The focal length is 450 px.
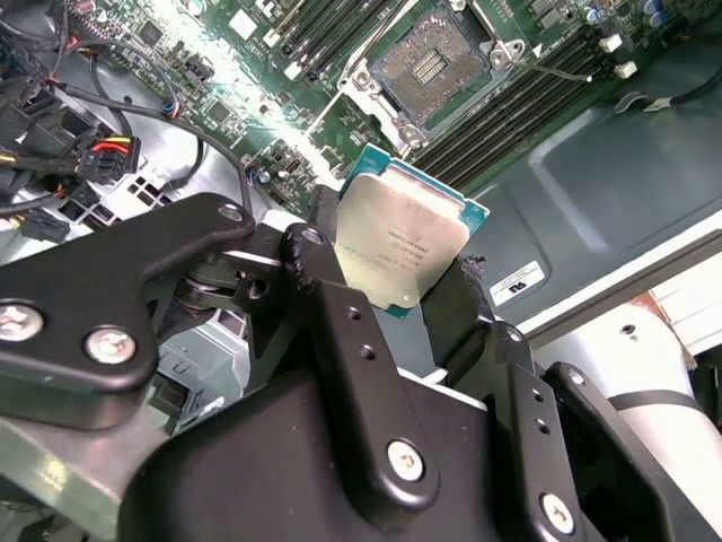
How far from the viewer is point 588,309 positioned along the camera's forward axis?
0.20 metres

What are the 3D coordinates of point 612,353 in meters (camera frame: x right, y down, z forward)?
(0.215, 0.073, 0.377)

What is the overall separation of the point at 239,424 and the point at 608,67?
30.2cm

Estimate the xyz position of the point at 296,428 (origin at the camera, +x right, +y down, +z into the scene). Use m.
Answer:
(-0.010, 0.024, 0.067)

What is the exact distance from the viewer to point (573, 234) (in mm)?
236

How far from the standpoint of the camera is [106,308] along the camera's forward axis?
66 millimetres

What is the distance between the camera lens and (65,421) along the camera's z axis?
5.9cm

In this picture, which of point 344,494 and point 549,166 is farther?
point 549,166

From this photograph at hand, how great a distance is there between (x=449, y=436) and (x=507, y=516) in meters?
0.02

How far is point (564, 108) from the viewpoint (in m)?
0.29

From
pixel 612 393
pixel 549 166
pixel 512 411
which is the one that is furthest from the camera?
pixel 612 393

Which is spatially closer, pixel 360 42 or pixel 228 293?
pixel 228 293

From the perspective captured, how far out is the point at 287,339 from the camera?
9.7 cm

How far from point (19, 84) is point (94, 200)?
7.5 centimetres

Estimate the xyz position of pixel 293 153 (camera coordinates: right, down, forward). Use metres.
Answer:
(-0.046, -0.082, 0.315)

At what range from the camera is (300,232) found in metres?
0.11

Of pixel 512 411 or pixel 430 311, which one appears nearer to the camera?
pixel 512 411

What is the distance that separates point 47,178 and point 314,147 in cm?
16.1

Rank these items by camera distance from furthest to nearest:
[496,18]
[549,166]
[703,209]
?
[549,166], [496,18], [703,209]

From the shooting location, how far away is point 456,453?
0.253ft

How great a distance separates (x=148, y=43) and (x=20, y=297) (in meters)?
0.27

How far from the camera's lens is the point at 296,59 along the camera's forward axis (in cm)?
27.0

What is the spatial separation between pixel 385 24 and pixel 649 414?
1.096ft
